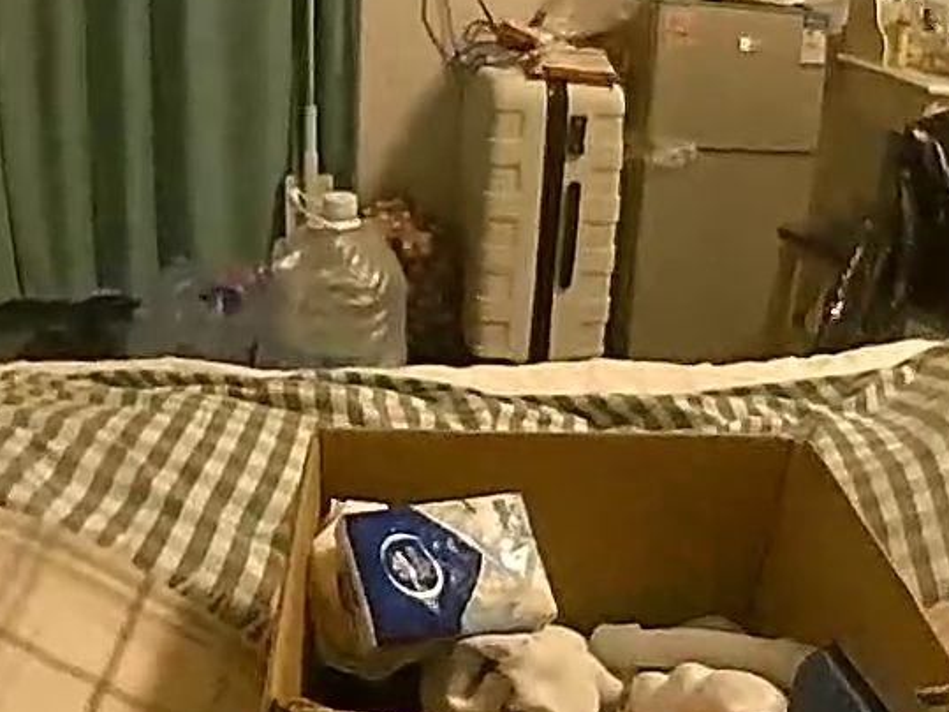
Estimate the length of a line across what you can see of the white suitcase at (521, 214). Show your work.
Physical size ≈ 29.8 cm
Edges: (463, 214), (617, 214)
Size in pixels = 617 − 463 = 154 px
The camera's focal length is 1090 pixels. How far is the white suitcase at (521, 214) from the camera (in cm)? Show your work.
Distance = focal length × physical size / size in pixels = 1090 × 29.8 / 154 = 210.9 cm
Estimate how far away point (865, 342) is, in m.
1.463
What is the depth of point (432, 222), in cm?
230.2
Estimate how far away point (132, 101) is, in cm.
232.4
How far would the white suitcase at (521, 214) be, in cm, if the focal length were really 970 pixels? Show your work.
Distance = focal length × physical size / size in pixels = 970 × 29.8 / 154 = 187.7 cm
